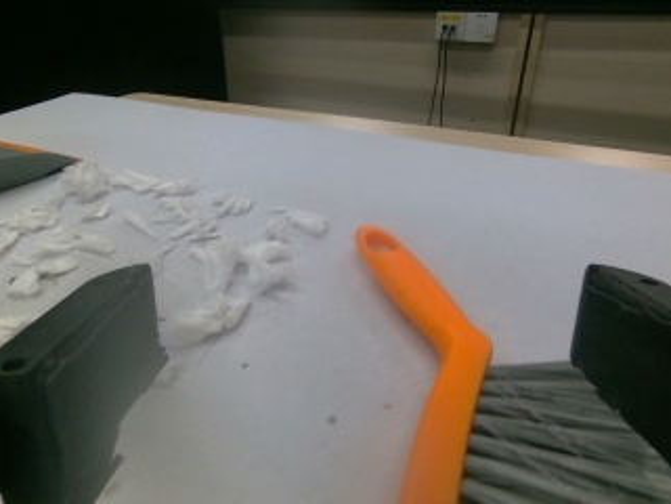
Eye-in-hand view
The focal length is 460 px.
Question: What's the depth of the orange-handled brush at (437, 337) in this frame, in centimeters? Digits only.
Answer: 19.2

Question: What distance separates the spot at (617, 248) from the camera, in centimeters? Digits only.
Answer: 26.2

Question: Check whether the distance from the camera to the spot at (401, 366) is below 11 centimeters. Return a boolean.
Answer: false

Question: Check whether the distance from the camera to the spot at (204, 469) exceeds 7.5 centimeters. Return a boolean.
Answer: true

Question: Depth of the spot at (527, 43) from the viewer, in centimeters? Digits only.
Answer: 129.7

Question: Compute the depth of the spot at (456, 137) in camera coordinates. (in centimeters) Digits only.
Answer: 48.5

